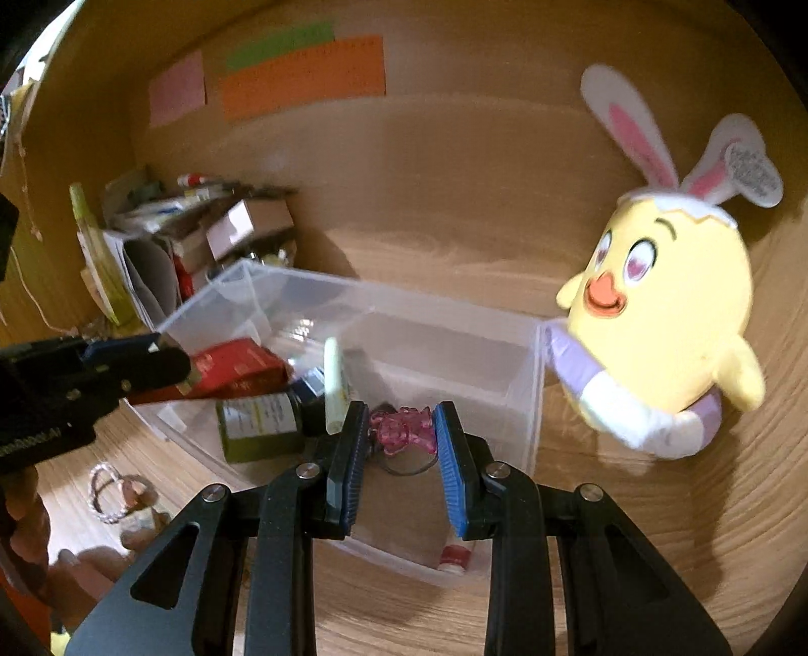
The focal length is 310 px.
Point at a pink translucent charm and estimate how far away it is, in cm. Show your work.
Location: (402, 429)
Opposite edges: (402, 406), (403, 449)
Size in the image = √((403 - 402)² + (449 - 406)²) = 43 px
Actual size ≈ 1.9 cm
Distance from the camera = focal length · actual size / size in the image = 310 · 1.9 / 43 = 13.7 cm
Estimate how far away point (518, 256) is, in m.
0.277
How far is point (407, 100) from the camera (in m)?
0.216
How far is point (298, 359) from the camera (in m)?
0.268
